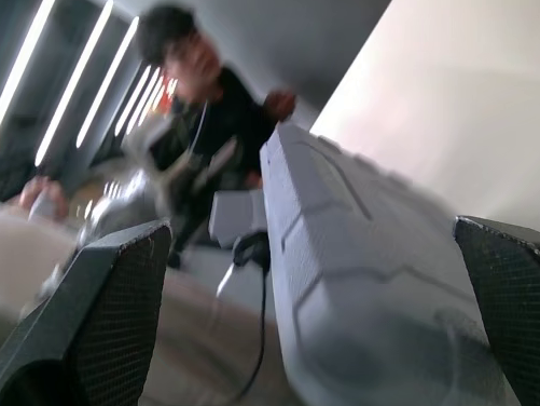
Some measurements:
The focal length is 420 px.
The real-world distance between pixel (125, 352) and pixel (153, 227) is approximately 30 millimeters.
The real-world distance between pixel (377, 30) and pixel (95, 278) is approximately 692 millimeters.
The real-world distance between pixel (499, 284) and pixel (120, 295) is approximately 71 millimeters.
From the lens, pixel (499, 284) is about 82 millimeters away.
Looking through the camera, pixel (153, 227) is about 95 millimeters away.
Of pixel (377, 30) and pixel (125, 352), the one nearer the lens is pixel (125, 352).
